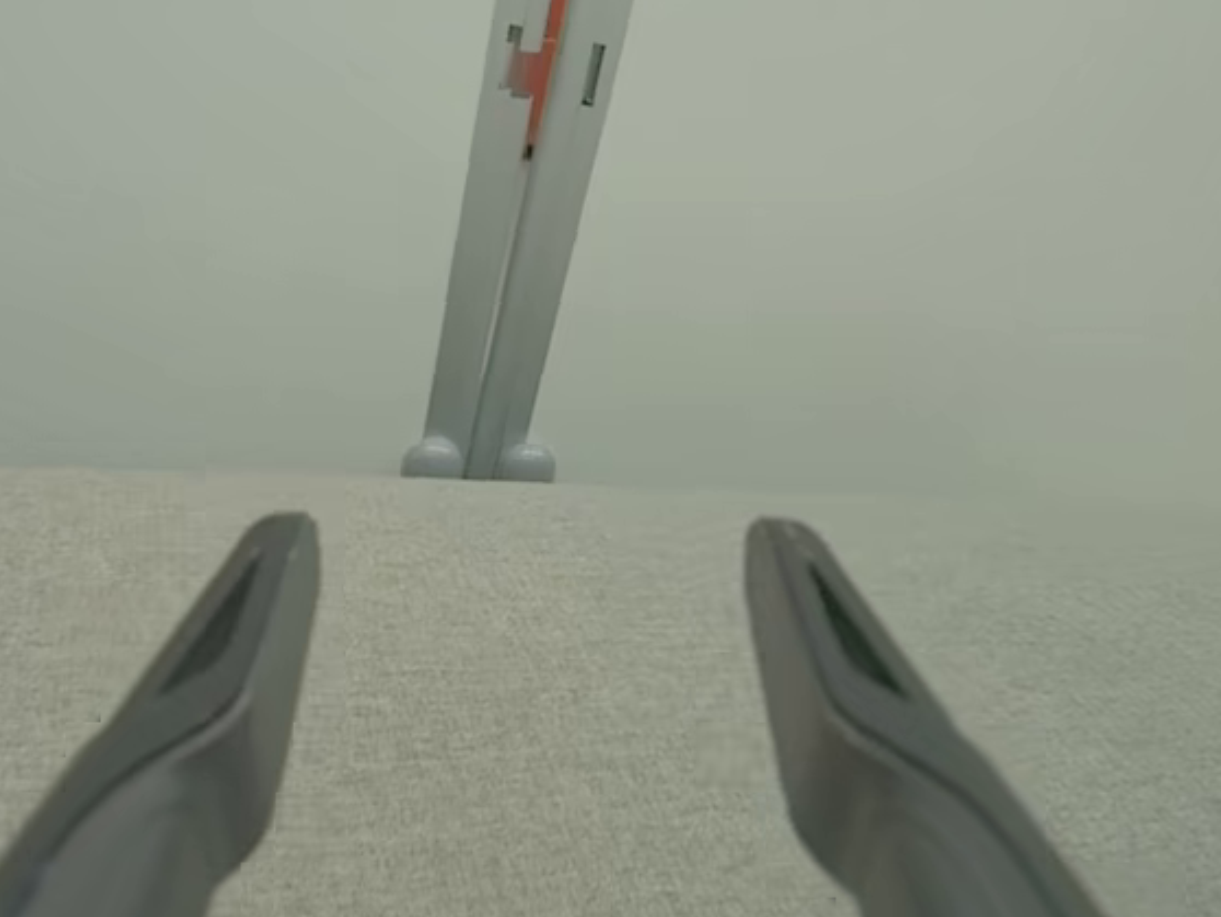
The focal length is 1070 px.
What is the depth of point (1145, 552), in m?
0.477
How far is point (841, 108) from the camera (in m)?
0.671
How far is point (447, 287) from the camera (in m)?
0.675
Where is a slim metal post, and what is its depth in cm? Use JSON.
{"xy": [548, 189], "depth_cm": 65.6}
